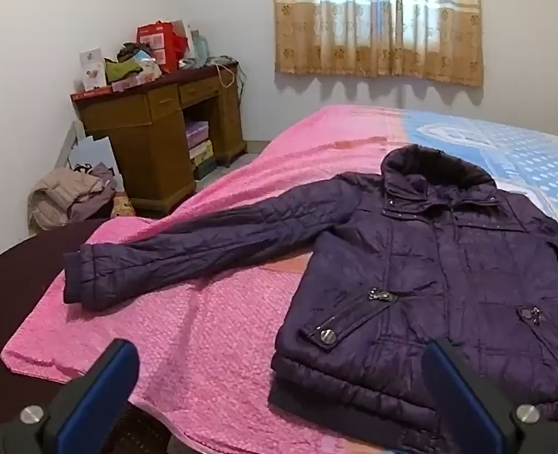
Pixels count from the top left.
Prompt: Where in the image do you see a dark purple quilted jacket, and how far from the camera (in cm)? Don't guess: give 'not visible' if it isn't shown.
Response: [432, 271], 38.5 cm

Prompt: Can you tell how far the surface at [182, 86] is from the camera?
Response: 178.7 cm

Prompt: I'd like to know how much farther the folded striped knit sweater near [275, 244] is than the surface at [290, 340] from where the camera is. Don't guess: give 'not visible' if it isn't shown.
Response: not visible

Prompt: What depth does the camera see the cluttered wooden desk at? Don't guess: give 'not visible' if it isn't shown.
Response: 167.4 cm

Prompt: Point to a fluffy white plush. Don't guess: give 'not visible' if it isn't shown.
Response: not visible

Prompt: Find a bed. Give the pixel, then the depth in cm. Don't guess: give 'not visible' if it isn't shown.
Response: [199, 328], 37.7 cm

